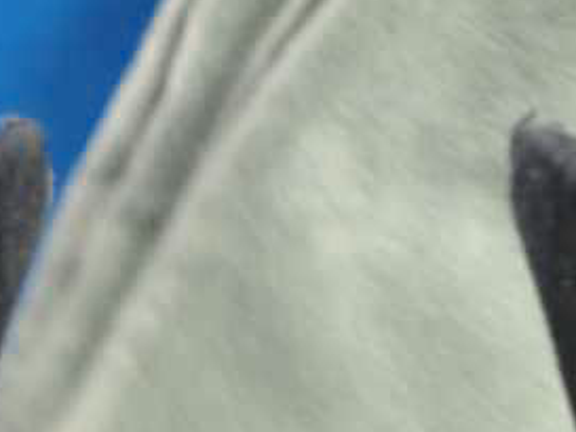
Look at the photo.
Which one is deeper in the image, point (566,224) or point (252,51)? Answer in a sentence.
Point (252,51) is further.

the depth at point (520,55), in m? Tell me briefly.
About 0.218m.

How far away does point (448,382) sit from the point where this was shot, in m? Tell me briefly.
0.229m, roughly.

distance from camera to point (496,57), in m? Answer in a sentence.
I'd estimate 0.219m.

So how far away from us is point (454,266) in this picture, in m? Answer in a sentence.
Its depth is about 0.227m.

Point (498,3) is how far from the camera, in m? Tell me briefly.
0.217m, roughly.

